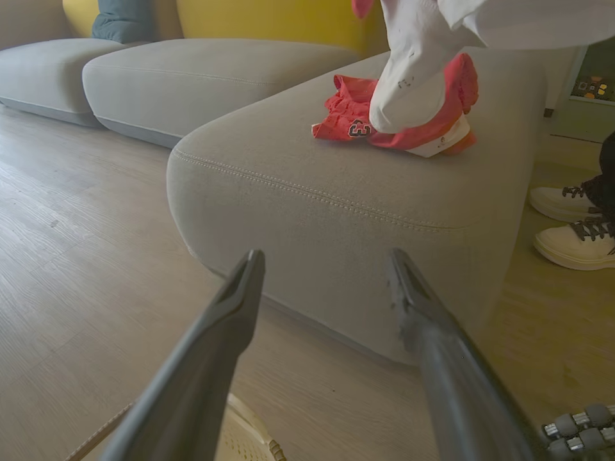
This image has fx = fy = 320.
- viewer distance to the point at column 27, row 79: 1586 mm
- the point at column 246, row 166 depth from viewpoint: 464 mm
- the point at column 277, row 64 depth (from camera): 936 mm
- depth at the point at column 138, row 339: 658 mm
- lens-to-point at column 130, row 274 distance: 809 mm
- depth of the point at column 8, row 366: 634 mm
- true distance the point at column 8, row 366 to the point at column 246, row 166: 630 mm
